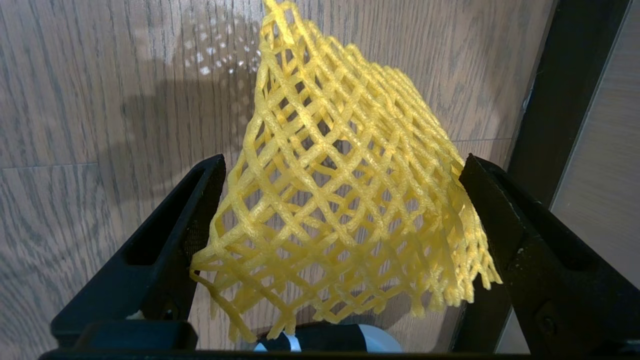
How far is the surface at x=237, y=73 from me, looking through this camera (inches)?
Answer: roughly 9.2 in
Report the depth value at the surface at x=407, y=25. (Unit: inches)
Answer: roughly 10.3 in
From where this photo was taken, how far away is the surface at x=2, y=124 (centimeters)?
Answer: roughly 19.2 cm
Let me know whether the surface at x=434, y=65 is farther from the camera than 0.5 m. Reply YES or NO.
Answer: NO
